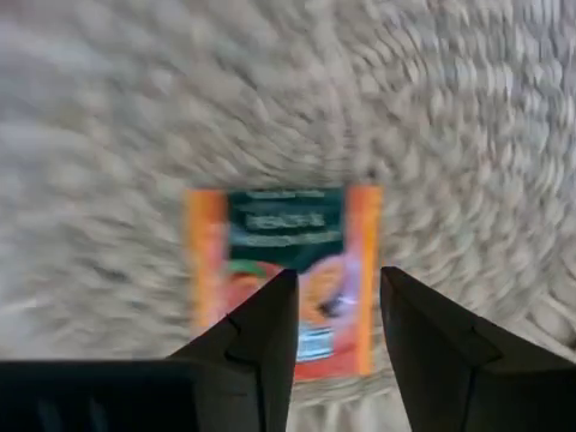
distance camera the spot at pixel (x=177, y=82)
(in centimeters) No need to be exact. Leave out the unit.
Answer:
12
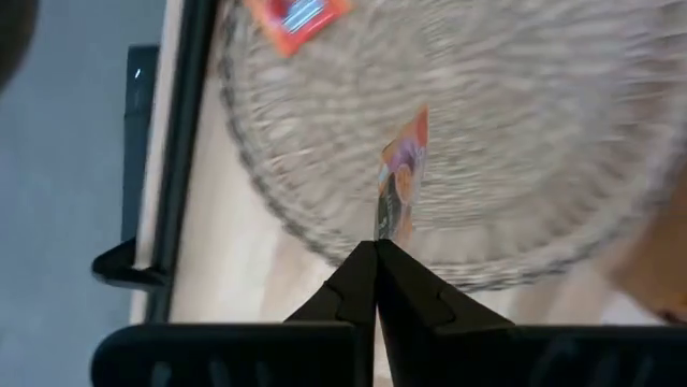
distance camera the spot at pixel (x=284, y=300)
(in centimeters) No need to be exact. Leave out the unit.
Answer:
35
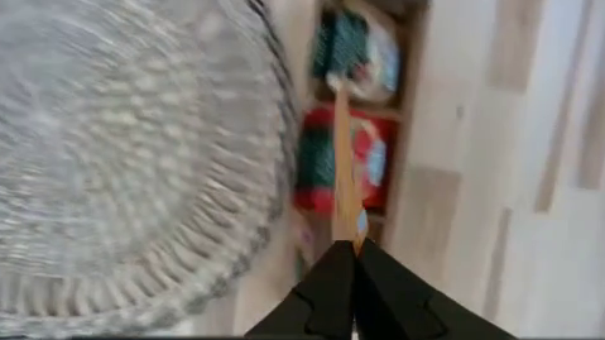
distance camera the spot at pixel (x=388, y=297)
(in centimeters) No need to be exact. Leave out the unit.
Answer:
7
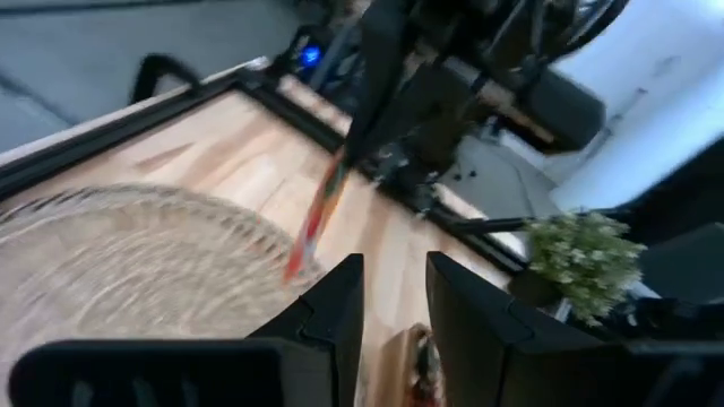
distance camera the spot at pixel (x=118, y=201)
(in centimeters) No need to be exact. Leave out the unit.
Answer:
37
